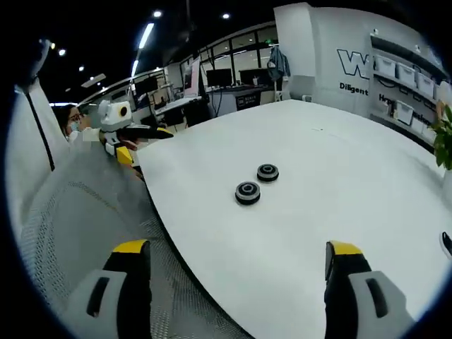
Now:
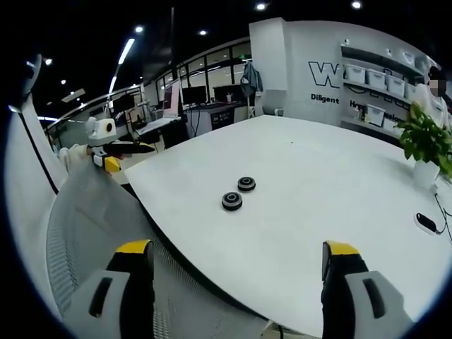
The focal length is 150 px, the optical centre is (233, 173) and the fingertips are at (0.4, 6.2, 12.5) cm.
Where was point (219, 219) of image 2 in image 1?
[231, 213]
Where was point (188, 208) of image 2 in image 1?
[198, 198]
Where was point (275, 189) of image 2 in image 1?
[300, 181]
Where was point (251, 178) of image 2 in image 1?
[273, 166]
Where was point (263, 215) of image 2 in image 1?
[283, 212]
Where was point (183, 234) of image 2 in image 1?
[187, 228]
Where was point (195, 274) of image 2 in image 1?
[191, 276]
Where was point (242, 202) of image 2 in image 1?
[260, 194]
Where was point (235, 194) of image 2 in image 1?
[252, 185]
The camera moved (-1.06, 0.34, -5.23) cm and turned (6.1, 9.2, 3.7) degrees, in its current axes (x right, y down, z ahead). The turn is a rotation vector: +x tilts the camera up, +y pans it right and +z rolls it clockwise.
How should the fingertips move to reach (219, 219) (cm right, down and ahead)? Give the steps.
In image 1: (231, 213)
Lens distortion: small
Without the rotation = (231, 213) rotated by (-6.1, -9.2, -3.7) degrees = (209, 232)
Disparity in y = 232 − 219 = 13 px
Pixels from centre = 232 − 173 = 59 px
Depth = (focal length × move down − pixels from centre × move ahead) / disparity = (150 × 0.34 − 59 × (-5.23)) / 13 = (51 − (-308.57)) / 13 = 359.57 / 13 = 27.7 cm
Right of the camera ≈ -2.7 cm
Down from the camera ≈ 8.9 cm
From the fingertips = (right, down, depth) − fingertips = (-2.7, 8.9, 27.7) − (0.4, 6.2, 12.5) = (-3.1, 2.7, 15.2) cm
Is that point where the fingertips would close? no
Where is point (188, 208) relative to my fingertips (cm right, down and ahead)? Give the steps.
In image 1: (198, 198)
Lens distortion: too large to triangulate
Depth by eye ≈ 31.6 cm
Right of the camera ≈ -9.9 cm
Down from the camera ≈ 7.9 cm
From the fingertips = (right, down, depth) − fingertips = (-9.9, 7.9, 31.6) − (0.4, 6.2, 12.5) = (-10.3, 1.7, 19.1) cm
Is that point where the fingertips would close? no
